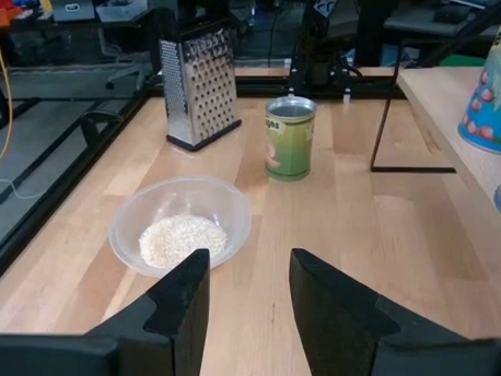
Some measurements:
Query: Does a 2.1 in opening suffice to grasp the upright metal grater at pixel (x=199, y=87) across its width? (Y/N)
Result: N
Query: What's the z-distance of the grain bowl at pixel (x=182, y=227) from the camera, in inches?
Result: 17.0 in
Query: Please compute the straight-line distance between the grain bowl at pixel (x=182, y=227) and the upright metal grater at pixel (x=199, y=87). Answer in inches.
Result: 9.5 in
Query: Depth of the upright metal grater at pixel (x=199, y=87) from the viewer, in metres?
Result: 0.552 m
